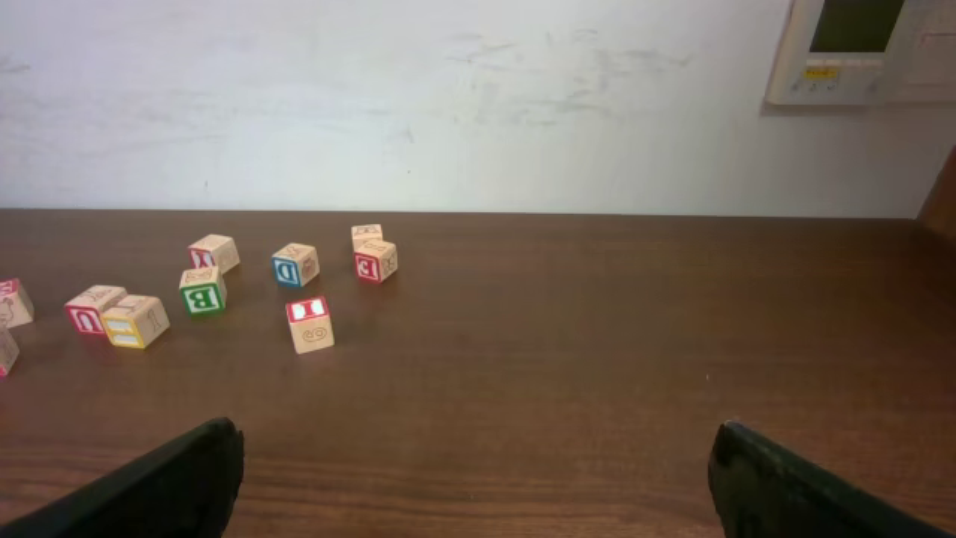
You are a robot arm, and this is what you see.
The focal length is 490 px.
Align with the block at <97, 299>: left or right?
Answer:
Left
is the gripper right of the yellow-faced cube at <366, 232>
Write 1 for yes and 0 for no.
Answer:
1
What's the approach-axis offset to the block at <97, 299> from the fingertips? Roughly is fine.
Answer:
27 cm
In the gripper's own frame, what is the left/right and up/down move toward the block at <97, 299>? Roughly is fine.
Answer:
31 cm left; 12 cm down
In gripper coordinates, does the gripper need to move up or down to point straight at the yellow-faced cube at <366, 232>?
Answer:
Down
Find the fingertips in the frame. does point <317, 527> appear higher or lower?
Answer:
Lower
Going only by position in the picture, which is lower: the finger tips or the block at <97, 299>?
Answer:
The finger tips
